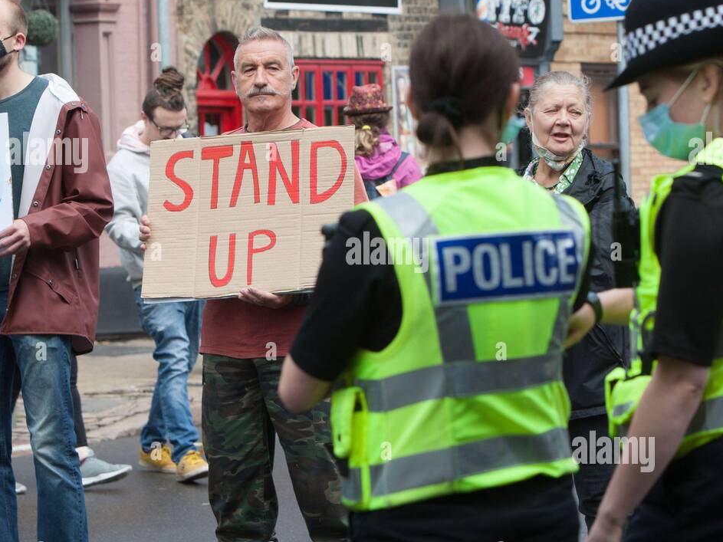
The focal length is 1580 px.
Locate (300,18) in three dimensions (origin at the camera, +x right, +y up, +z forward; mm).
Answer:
(-766, 3162, 19770)

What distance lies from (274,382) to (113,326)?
37.0ft

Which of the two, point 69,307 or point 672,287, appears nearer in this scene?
point 672,287

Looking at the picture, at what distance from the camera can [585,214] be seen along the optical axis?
332 cm

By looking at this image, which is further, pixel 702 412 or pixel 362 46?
pixel 362 46

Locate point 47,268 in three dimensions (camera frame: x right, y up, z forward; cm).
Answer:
(-112, 1, 563)

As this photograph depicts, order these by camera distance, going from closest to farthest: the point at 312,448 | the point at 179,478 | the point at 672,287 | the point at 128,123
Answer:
the point at 672,287 < the point at 312,448 < the point at 179,478 < the point at 128,123

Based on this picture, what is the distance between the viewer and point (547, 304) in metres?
3.13

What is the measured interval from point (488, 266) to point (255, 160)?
2465 millimetres

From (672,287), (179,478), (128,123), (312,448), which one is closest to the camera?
(672,287)

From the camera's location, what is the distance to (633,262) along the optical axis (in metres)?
3.32

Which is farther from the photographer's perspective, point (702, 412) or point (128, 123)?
point (128, 123)

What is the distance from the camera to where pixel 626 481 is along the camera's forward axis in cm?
316

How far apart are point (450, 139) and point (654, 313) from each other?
536 millimetres

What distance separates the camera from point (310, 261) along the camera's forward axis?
5246 millimetres

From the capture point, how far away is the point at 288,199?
5371 mm

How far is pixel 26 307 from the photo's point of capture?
219 inches

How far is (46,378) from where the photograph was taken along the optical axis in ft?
18.4

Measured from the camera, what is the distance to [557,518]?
10.3ft

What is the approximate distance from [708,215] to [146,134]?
20.8 ft

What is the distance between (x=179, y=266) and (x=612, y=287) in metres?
1.50

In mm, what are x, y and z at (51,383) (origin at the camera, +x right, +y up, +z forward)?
(-1099, -400, 5612)

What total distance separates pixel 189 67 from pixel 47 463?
13.0 m
